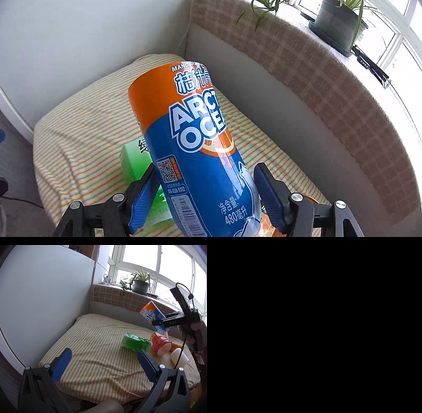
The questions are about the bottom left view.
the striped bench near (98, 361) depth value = 23.3 cm
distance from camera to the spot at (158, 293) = 103.0 cm
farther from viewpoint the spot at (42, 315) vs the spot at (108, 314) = The spot at (108, 314)
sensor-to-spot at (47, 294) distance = 22.7 cm
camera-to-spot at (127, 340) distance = 28.2 cm
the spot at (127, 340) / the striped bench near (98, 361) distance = 12.8 cm
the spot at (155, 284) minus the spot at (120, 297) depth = 42.8 cm
